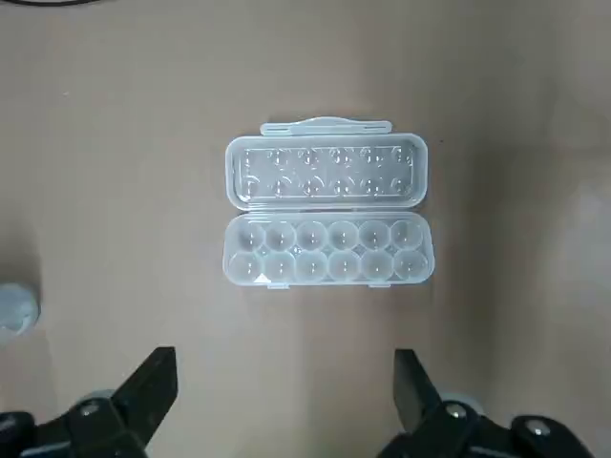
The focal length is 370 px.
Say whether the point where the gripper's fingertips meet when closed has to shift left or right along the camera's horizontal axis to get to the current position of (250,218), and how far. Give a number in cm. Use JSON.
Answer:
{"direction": "left", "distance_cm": 7.9}

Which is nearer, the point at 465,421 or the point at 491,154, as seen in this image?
the point at 465,421

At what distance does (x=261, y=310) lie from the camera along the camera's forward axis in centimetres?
60.6

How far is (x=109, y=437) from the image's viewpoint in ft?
0.259

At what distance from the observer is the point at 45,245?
60.0 centimetres

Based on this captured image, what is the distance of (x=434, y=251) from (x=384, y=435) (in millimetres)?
326

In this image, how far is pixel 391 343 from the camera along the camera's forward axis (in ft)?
1.985

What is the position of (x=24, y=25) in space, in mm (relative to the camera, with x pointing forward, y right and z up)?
(553, -424, 314)

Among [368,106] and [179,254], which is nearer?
[368,106]

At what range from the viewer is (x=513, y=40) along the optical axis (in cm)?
54.3

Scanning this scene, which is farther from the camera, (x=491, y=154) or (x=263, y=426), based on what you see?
(x=263, y=426)

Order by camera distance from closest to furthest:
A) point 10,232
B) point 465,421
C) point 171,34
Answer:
point 465,421
point 171,34
point 10,232

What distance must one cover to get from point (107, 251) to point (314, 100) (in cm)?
41.0

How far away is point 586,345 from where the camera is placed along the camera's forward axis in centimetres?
59.8

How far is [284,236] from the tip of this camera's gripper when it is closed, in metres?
0.421

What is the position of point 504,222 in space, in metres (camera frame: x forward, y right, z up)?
(0.578, 0.310, 0.018)

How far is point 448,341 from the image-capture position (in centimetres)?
60.3

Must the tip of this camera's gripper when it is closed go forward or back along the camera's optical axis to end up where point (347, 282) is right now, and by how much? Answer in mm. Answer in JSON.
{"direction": "forward", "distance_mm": 409}

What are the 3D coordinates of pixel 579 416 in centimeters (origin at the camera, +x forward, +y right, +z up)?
(61.4, 45.4, -30.5)

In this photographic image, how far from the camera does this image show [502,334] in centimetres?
59.9

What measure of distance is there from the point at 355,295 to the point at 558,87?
440 millimetres

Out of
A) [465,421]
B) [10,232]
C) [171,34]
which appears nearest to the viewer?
[465,421]

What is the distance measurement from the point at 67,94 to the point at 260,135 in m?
0.305

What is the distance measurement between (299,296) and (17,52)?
571 millimetres

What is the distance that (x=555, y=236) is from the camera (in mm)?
578

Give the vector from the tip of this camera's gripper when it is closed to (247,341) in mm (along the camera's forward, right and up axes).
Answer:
(457, -90, -126)

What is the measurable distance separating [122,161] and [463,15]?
1.841 ft
